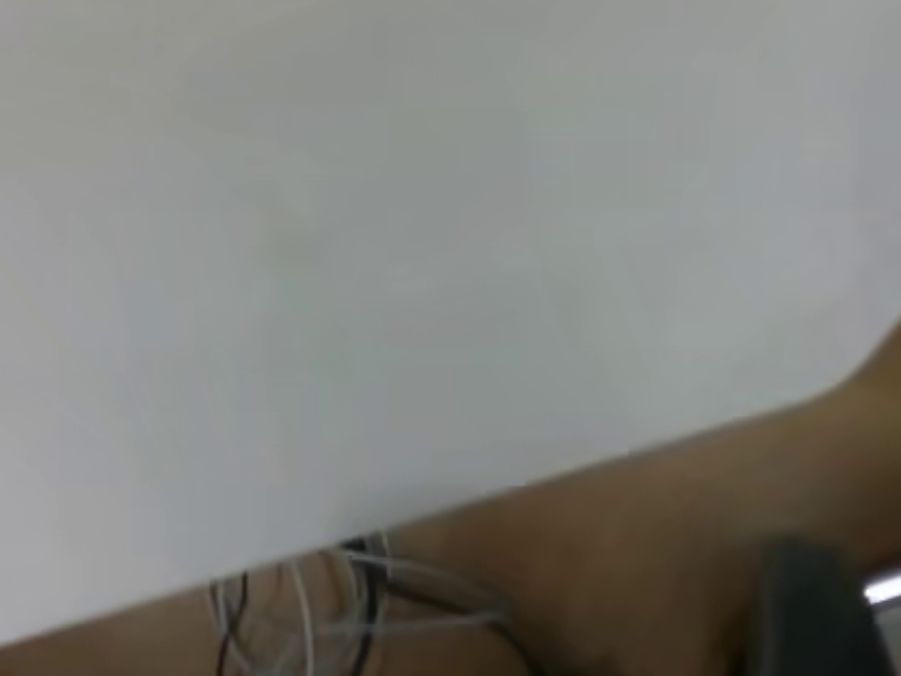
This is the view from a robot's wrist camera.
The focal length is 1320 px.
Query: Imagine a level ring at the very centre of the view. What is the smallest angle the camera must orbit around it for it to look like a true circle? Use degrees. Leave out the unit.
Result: 7
